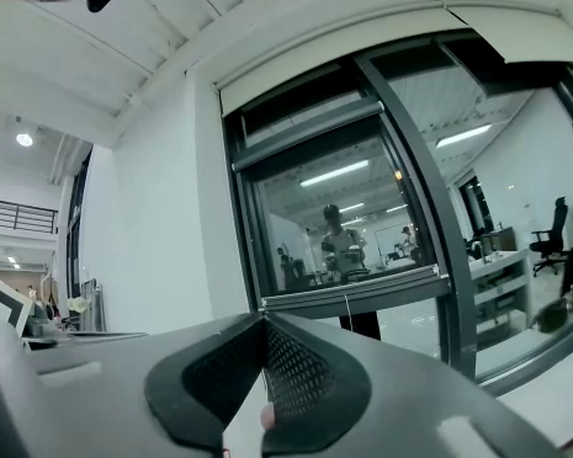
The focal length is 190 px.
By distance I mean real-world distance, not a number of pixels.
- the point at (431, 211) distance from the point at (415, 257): 17.6 cm.
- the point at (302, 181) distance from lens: 83.4 cm.
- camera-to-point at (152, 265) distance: 75.1 cm.
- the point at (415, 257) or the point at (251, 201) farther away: The point at (251, 201).
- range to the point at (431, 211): 57.5 cm.
